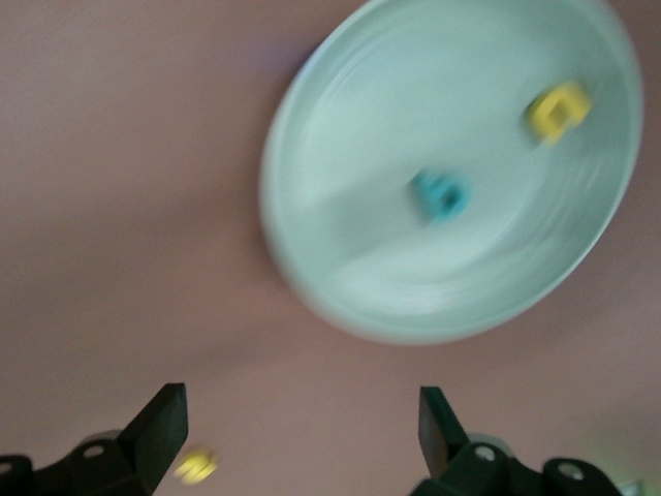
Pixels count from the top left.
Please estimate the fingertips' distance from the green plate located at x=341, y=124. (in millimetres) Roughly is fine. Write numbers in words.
One hundred thirty-four millimetres.
